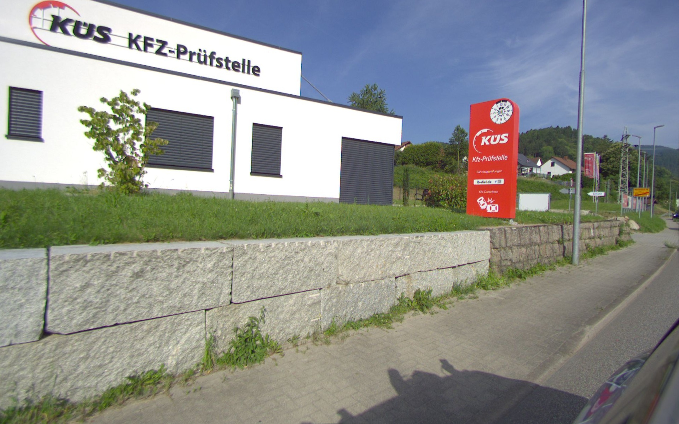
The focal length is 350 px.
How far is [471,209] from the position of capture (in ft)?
31.9

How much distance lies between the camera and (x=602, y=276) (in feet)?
23.7

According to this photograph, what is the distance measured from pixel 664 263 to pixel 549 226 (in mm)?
4033

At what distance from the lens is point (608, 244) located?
1146 centimetres

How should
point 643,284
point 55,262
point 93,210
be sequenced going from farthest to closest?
point 643,284 → point 93,210 → point 55,262

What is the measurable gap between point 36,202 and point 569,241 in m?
10.7

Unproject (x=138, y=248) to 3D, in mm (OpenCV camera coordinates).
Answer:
(-1456, 292, 2605)

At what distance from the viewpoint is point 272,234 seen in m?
3.97

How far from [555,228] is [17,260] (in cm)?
987

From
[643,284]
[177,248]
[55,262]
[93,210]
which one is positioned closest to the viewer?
[55,262]

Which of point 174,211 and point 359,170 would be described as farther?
point 359,170

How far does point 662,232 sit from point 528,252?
2118 centimetres

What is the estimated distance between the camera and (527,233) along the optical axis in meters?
7.55

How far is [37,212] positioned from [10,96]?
681 cm

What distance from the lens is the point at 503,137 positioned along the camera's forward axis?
358 inches

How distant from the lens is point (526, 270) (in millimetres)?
7163

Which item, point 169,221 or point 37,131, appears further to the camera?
point 37,131

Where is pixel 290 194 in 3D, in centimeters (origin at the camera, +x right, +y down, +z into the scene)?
(-137, -39, 1091)

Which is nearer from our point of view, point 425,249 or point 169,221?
point 169,221

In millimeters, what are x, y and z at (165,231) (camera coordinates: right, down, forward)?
(-1554, 213, 3213)

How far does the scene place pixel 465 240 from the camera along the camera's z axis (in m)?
5.84

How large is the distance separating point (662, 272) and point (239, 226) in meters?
10.0

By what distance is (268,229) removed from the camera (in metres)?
3.97
